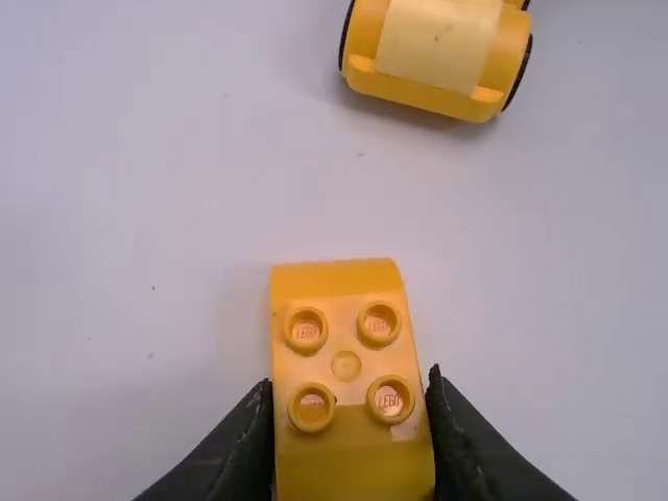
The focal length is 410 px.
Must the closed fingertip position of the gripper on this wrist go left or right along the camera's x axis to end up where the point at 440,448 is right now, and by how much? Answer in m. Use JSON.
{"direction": "right", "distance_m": 0.019}

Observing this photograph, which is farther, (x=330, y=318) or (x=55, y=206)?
(x=55, y=206)

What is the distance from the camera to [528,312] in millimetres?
119

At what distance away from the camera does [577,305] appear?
12.1 centimetres

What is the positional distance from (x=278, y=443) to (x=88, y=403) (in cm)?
5.5

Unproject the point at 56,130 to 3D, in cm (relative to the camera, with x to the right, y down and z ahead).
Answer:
(-9.6, -4.1, 13.5)

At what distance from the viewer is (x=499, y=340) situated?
11.4 centimetres

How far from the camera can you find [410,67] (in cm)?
12.6

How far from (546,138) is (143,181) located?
14.1 cm

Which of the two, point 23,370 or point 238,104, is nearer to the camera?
point 23,370

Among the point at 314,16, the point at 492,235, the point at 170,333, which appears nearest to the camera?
the point at 170,333

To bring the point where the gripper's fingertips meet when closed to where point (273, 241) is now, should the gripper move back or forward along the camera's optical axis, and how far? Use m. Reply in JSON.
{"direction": "forward", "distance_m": 0.028}

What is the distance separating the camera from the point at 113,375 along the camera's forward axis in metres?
0.103

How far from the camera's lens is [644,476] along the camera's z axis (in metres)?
0.102

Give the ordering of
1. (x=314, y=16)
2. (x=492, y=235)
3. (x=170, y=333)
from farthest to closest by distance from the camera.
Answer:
1. (x=314, y=16)
2. (x=492, y=235)
3. (x=170, y=333)

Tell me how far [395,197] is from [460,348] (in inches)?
2.02

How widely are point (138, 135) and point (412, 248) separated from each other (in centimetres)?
9.9

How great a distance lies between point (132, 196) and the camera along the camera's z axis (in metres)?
0.126

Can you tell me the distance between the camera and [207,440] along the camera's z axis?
6.5 centimetres

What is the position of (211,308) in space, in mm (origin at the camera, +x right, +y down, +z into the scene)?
(-36, 15, 113)

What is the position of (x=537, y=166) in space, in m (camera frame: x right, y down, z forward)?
(0.069, -0.031, 0.143)

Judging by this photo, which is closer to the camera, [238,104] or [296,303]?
[296,303]

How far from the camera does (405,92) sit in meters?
0.132

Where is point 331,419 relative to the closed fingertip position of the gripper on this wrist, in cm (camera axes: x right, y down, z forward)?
(-0.3, -0.3, -1.7)

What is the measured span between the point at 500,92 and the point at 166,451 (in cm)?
13.7

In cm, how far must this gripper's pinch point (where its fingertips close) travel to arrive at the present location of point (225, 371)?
3.3

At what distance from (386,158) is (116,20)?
123mm
